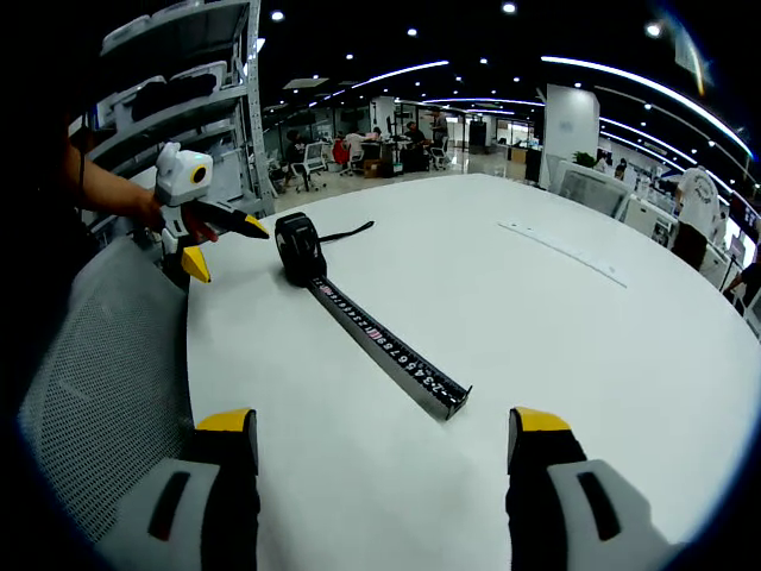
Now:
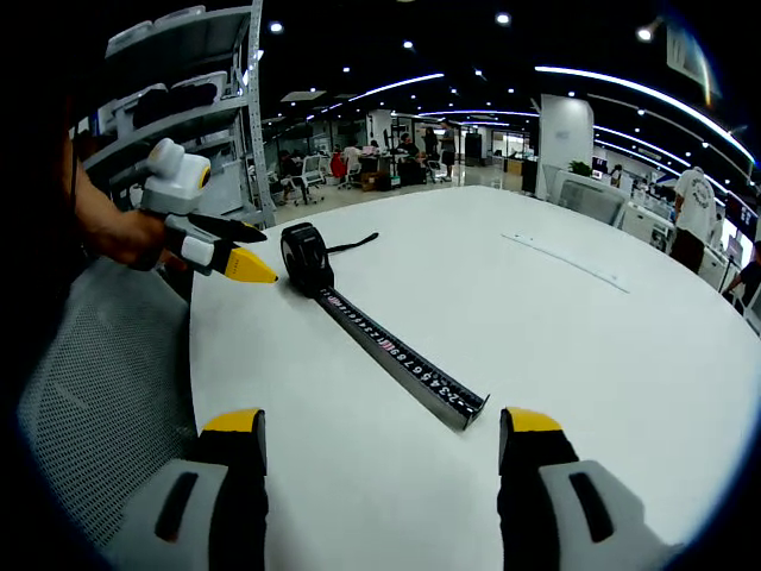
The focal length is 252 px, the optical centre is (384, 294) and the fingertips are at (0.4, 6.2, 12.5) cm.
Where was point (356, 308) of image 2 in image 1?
[346, 297]
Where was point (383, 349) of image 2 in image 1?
[370, 338]
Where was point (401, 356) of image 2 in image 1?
[387, 345]
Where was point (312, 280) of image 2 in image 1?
[304, 269]
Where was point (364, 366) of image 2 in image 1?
[353, 356]
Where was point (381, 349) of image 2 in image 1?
[368, 338]
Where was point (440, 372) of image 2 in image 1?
[425, 362]
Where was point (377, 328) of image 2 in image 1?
[365, 317]
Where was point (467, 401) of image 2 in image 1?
[450, 391]
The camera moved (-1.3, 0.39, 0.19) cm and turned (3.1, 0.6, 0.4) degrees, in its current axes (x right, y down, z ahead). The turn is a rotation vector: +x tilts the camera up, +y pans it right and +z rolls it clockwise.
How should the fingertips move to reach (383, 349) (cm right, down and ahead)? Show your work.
Same point in image 1: (370, 338)
Lens distortion: small
Corrected for the turn = (370, 338) rotated by (-3.1, -0.6, -0.4) degrees = (368, 352)
Shift in x = 368 - 383 = -15 px
Pixels from centre = 368 - 384 = -16 px
Depth = (focal length × move right - pixels from centre × move ahead) / shift = (252 × (-1.3) - (-16) × 0.19) / (-15) = (-327.6 - (-3.04)) / (-15) = -324.56 / (-15) = 21.6 cm
Right of the camera = (x - centre x) × depth / focal length = (383 - 384) × 21.6 / 252 = -0.1 cm
Down from the camera = (y - centre y) × depth / focal length = (349 - 294) × 21.6 / 252 = 4.7 cm
From the fingertips = (right, down, depth) - fingertips = (-0.1, 4.7, 21.6) - (0.4, 6.2, 12.5) = (-0.5, -1.5, 9.1) cm
Between the fingers? no
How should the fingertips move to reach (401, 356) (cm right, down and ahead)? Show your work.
Same point in image 1: (387, 345)
Lens distortion: small
Corrected for the turn = (387, 345) rotated by (-3.1, -0.6, -0.4) degrees = (385, 359)
Shift in x = 385 - 401 = -16 px
Pixels from centre = 385 - 384 = 1 px
Depth = (focal length × move right - pixels from centre × move ahead) / shift = (252 × (-1.3) - 1 × 0.19) / (-16) = (-327.6 - 0.19) / (-16) = -327.79 / (-16) = 20.5 cm
Right of the camera ≈ 1.4 cm
Down from the camera ≈ 5.2 cm
From the fingertips = (right, down, depth) - fingertips = (1.4, 5.2, 20.5) - (0.4, 6.2, 12.5) = (1.0, -1.0, 8.0) cm
Between the fingers? no
